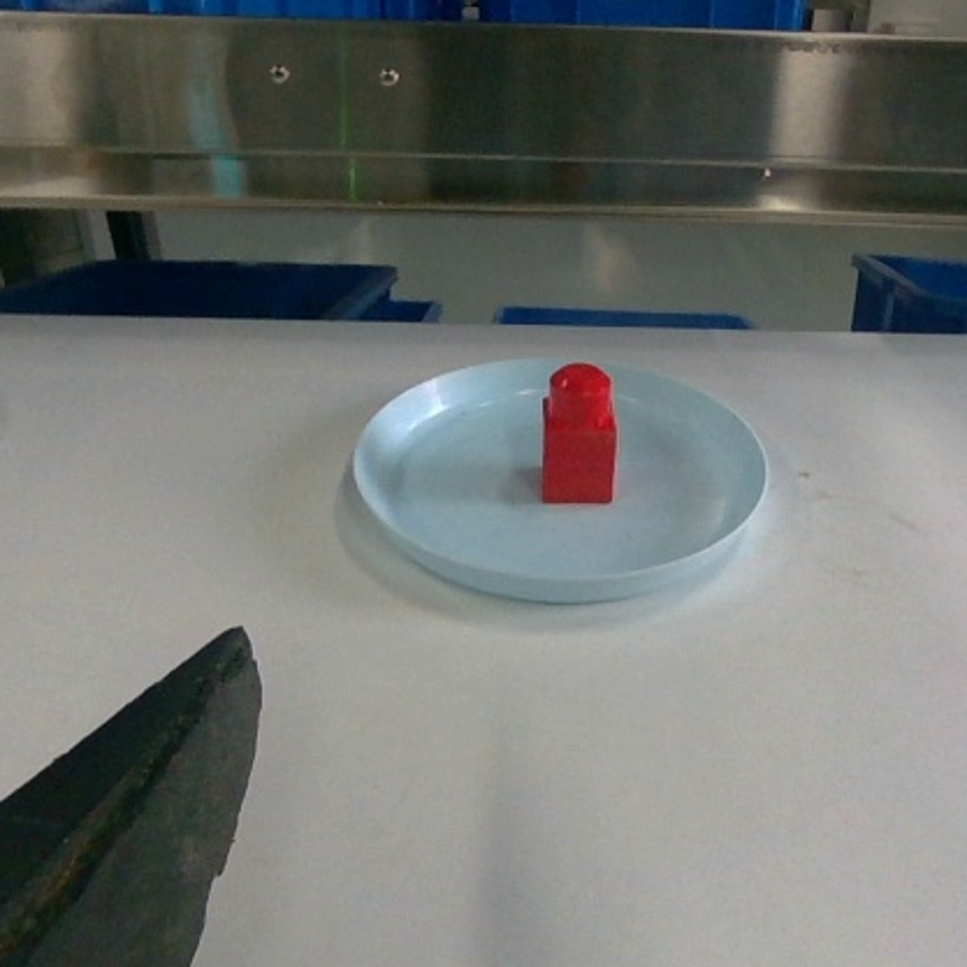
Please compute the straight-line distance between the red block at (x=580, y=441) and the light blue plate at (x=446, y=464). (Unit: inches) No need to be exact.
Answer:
~3 in.
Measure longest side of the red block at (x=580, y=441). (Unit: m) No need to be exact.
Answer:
~0.06 m.
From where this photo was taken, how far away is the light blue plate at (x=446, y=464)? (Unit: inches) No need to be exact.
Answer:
~17 in.
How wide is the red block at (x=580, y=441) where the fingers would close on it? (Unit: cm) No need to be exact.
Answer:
~3 cm.
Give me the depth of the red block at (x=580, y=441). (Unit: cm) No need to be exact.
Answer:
~39 cm.
